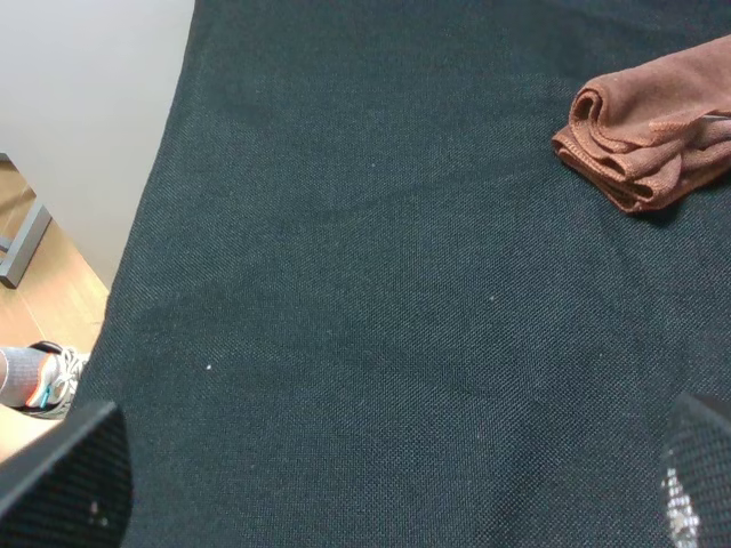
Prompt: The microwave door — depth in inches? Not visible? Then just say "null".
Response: null

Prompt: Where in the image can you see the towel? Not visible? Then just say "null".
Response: (647, 138)

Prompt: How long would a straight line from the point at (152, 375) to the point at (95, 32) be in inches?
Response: 22.8 inches.

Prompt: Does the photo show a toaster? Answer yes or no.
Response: No.

